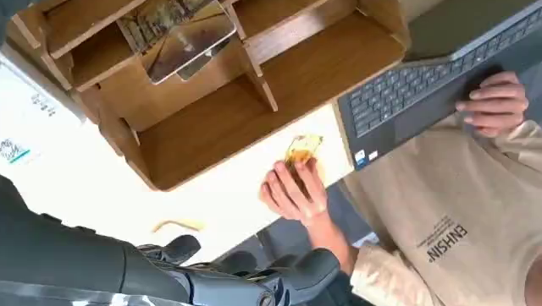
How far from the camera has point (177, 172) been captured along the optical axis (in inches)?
10.31

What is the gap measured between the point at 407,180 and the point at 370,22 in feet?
2.000

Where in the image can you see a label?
(11, 150)

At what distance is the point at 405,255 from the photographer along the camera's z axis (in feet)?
2.602

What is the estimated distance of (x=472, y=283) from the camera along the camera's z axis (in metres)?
0.722

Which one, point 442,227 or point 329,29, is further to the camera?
point 442,227

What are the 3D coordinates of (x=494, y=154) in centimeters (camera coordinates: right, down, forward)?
(46.5, 0.4, 80.6)

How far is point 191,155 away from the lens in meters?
0.267

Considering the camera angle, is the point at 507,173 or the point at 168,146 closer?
the point at 168,146

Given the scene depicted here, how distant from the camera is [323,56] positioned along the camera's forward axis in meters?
0.281

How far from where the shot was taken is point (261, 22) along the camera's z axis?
0.233 metres

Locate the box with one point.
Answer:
[218, 122]

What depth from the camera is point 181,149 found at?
27.4 centimetres

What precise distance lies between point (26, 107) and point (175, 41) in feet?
0.490

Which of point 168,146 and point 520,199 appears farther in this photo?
point 520,199

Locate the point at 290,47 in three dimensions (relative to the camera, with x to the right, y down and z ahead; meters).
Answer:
(0.014, -0.083, 0.296)

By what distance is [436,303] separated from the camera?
73.8 centimetres

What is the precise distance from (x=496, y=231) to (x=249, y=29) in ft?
2.335

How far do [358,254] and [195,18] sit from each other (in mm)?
640
